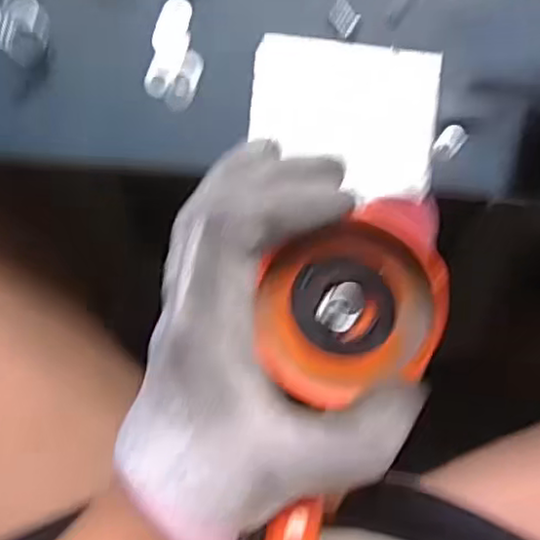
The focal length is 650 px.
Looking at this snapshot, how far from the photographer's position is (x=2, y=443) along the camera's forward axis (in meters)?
0.355

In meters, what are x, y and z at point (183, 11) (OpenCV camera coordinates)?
(-0.036, -0.106, 0.269)

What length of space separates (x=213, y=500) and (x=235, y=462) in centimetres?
1.5

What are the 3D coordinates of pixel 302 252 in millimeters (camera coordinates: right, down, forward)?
(11, -6, 231)

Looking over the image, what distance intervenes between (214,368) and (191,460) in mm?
31

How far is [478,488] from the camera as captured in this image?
434 millimetres

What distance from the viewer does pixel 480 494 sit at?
0.431 meters

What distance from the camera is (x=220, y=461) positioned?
21.4 centimetres

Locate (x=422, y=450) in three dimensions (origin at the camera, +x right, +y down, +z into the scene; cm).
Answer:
(11.2, 13.3, 47.8)

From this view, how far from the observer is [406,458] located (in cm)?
48.4

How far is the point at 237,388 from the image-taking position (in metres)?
0.214

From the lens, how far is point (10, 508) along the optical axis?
36.4 centimetres

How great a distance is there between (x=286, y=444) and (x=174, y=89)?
151mm

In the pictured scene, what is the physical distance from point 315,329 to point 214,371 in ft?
0.131

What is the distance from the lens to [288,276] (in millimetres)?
231

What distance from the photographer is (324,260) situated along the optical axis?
23.2 cm
